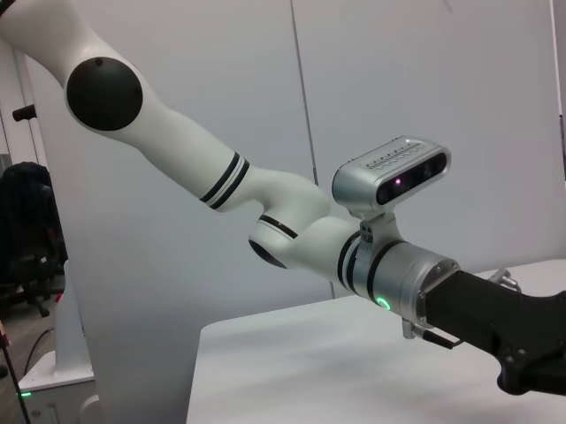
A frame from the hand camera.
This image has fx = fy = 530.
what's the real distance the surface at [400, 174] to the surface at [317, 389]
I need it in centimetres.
approx. 28.5 cm
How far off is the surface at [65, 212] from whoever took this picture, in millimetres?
approx. 825 mm
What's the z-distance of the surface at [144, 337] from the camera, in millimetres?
approx. 865 mm
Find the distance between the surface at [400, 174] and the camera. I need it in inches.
approx. 17.5 in
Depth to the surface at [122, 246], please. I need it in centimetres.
approx. 83.9 cm
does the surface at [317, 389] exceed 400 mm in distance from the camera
yes
